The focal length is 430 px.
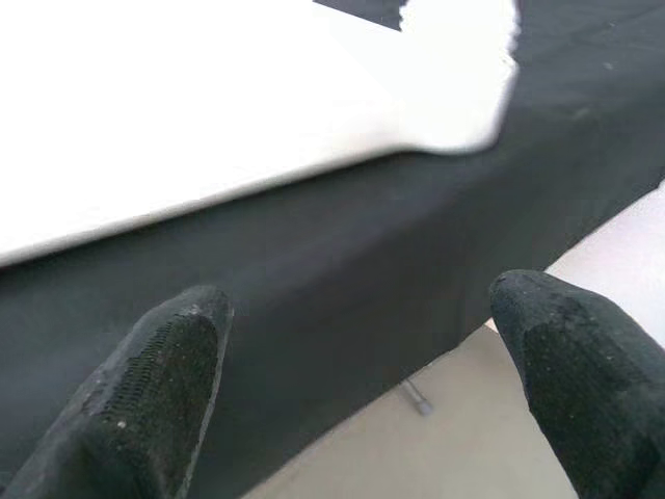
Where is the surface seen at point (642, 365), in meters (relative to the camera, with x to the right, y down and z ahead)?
(0.044, 0.016, 0.062)

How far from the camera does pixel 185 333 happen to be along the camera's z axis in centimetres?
7.7

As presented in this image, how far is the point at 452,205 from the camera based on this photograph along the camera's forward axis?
204mm

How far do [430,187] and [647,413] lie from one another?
0.156 metres

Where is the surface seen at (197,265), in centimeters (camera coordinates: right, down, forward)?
(-5.4, 0.5, 16.4)

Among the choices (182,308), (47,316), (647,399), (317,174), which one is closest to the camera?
(647,399)

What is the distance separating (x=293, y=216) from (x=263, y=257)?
26mm

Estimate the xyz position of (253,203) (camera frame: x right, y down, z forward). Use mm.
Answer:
(-37, -22, 187)

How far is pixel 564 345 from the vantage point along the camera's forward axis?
0.071 meters

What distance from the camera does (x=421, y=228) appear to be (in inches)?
7.60

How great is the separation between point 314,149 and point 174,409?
142 mm

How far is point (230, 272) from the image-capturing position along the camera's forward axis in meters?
0.163

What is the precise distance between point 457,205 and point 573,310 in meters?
0.137

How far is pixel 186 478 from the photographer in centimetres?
7.6

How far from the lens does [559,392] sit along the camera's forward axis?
73 mm

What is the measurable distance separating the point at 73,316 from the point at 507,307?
0.139 m

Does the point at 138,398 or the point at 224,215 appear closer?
the point at 138,398

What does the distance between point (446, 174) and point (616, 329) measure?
152 mm

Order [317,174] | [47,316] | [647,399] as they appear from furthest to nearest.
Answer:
[317,174] > [47,316] > [647,399]

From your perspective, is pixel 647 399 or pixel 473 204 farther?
pixel 473 204

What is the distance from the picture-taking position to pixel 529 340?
3.18 inches

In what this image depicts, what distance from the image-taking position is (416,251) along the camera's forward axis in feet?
0.633

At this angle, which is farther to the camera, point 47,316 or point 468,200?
point 468,200
